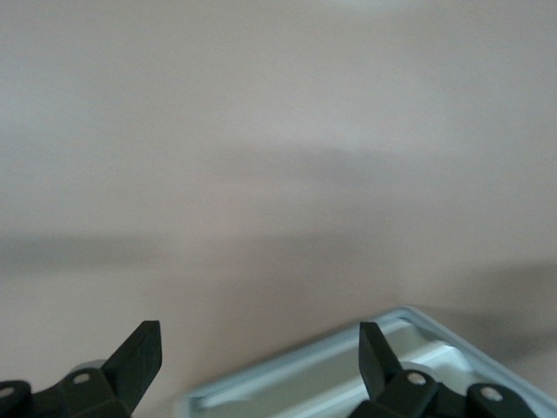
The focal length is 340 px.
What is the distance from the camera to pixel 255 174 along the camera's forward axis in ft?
1.078

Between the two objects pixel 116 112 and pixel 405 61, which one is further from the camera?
pixel 405 61

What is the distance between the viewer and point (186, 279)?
32.8cm

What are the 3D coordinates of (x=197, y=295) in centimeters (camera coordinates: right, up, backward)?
(-8.4, -8.2, -33.4)

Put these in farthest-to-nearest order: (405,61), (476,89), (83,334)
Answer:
(476,89) > (405,61) > (83,334)

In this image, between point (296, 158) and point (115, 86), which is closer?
point (115, 86)

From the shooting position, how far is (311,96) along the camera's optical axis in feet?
1.085

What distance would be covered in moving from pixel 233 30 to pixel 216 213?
165 millimetres

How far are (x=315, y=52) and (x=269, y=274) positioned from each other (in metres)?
0.226

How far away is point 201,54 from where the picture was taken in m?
0.292

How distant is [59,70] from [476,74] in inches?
16.65

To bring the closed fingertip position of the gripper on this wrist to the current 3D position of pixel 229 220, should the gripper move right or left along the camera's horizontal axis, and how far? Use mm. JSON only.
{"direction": "left", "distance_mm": 40}

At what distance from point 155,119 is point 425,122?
28.6cm

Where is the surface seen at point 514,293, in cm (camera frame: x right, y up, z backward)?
(34.1, -11.8, -48.8)

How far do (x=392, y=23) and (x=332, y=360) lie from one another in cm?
36.1

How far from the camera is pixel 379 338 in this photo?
0.133 m

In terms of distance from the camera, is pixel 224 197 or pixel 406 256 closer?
pixel 224 197

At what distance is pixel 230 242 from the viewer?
13.16 inches

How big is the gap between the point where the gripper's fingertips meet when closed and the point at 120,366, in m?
0.067

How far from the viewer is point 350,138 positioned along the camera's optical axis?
35.3 centimetres

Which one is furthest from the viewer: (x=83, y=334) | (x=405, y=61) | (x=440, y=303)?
(x=440, y=303)

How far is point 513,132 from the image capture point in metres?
0.425

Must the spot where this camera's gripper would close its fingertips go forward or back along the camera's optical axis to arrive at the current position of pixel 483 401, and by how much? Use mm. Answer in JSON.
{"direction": "back", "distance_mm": 70}

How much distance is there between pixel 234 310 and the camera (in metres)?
0.350

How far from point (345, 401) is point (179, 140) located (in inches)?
11.08

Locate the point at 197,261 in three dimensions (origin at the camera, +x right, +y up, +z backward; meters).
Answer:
(-0.082, -0.047, -0.328)

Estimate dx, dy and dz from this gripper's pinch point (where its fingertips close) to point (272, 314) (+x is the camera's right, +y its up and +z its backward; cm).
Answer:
(0.1, -4.8, -20.1)
